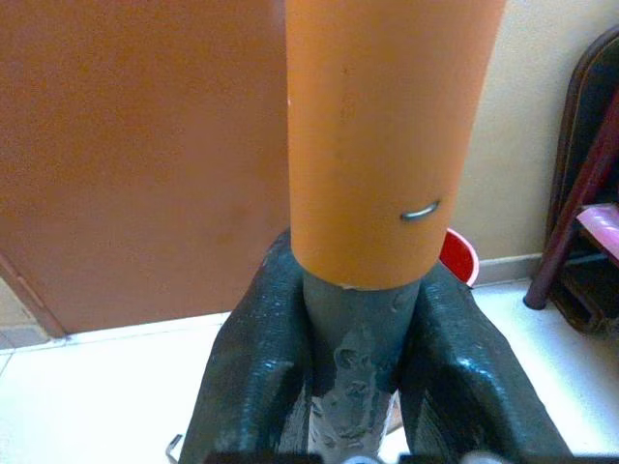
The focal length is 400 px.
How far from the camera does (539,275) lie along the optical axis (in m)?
0.935

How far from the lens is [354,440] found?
8.7cm

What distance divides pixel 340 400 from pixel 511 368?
3.3 centimetres

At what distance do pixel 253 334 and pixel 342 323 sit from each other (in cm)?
1.4

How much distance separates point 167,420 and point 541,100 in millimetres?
1014

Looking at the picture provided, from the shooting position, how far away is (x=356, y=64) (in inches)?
2.09

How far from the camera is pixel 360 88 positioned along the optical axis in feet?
0.178

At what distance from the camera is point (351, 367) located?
0.070 meters

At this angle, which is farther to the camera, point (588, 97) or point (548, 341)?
point (548, 341)

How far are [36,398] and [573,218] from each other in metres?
1.244

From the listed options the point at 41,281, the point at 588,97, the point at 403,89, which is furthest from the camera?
the point at 41,281

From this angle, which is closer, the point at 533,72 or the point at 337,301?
the point at 337,301

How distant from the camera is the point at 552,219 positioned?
88.7cm

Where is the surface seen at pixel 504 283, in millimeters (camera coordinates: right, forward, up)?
(511, 1060, -138)

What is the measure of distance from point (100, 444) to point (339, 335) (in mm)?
969

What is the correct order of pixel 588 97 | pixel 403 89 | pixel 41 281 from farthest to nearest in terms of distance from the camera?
pixel 41 281, pixel 588 97, pixel 403 89

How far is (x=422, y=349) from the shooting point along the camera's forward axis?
0.216 feet

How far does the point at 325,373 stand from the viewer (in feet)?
0.242

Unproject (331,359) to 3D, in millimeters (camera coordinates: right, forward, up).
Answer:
(3, 71, -23)

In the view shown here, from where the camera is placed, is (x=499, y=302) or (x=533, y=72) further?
(x=499, y=302)

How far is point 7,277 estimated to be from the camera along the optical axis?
2.886 ft

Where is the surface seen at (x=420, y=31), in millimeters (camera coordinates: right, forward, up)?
(13, 50, 26)

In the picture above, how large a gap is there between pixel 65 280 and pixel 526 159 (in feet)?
3.546
